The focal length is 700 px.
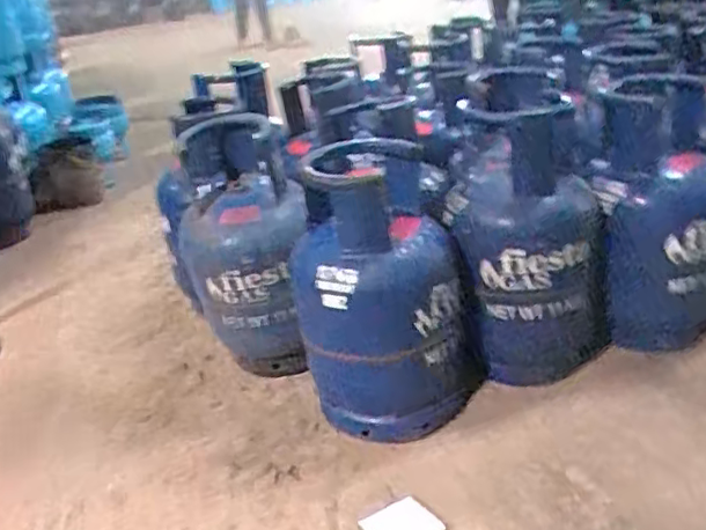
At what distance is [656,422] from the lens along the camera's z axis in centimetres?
130.5

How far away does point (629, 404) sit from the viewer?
1360mm

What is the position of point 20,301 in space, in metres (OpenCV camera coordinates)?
(-1.039, 0.114, 2.179)

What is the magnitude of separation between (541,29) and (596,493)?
1.597m

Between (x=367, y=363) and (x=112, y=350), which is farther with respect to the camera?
(x=112, y=350)

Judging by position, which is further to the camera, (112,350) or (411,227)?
(112,350)

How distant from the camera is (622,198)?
4.422ft

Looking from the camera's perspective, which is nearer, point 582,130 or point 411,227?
point 411,227

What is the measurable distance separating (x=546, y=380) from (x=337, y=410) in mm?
445

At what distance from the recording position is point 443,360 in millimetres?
1300

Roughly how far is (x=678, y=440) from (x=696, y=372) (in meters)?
0.200

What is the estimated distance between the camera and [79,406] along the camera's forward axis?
160.4 centimetres

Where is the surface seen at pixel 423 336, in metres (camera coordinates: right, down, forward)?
(0.127, 0.129, 1.264)

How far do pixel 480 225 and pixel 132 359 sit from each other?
0.960 meters

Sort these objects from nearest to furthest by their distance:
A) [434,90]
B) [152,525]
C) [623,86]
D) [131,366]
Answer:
[152,525]
[623,86]
[131,366]
[434,90]

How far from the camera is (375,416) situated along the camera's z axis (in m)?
1.358

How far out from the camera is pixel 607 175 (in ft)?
4.833

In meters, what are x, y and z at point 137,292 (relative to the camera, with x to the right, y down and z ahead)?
(-0.628, 0.079, 2.030)

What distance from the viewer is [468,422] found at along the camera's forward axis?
4.562ft

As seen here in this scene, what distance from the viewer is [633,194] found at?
134.9 cm

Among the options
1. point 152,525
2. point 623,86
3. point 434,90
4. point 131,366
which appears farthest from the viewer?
point 434,90

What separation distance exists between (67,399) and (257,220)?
0.634 metres

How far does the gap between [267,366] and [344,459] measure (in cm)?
36.2
